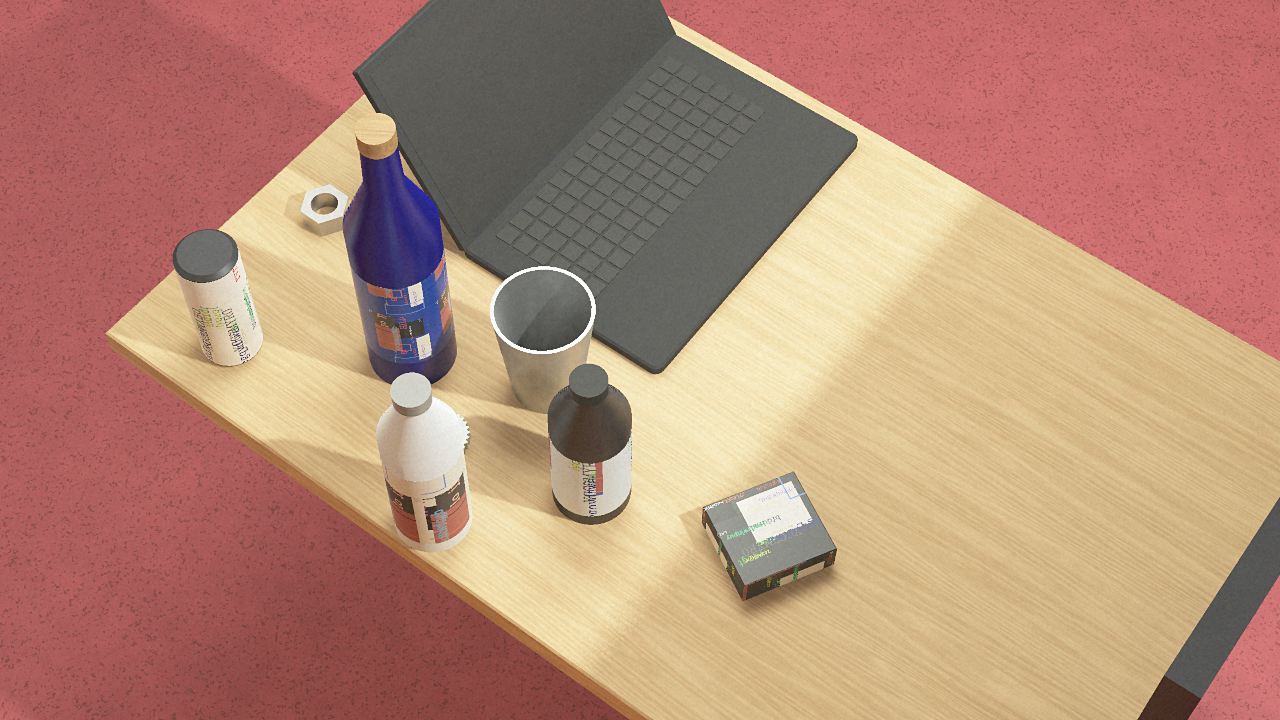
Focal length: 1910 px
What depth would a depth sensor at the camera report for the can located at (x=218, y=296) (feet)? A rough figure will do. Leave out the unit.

5

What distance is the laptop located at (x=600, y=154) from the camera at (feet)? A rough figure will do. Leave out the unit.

6

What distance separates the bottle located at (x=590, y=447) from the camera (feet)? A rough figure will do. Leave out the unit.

5

